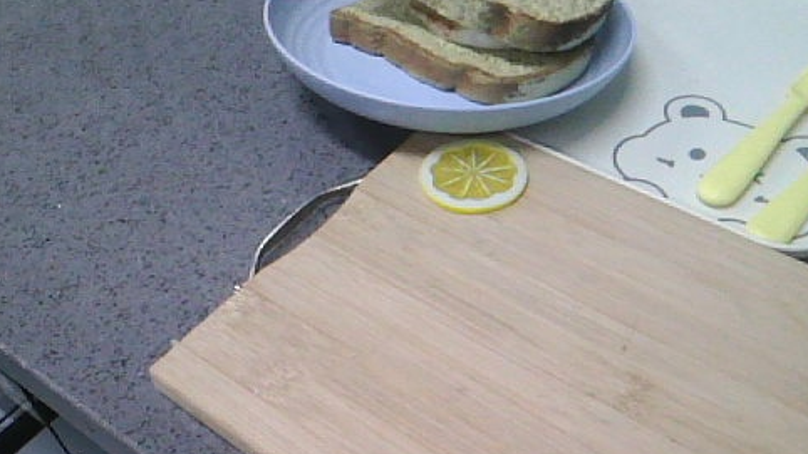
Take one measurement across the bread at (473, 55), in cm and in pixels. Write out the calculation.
Physical size: about 15.2 cm
Opposite edges: (330, 14), (567, 83)
Size in the image = sqrt((567 - 330)^2 + (83 - 14)^2) = 247 px
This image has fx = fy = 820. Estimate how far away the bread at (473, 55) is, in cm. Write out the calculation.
Distance = focal length * physical size / size in the image = 820 * 15.2 / 247 = 50.5 cm
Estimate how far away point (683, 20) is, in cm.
55.2
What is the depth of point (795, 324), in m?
0.380
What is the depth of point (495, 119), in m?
0.448
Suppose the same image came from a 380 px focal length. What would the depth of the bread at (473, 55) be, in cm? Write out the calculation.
Distance = focal length * physical size / size in the image = 380 * 15.2 / 247 = 23.4 cm
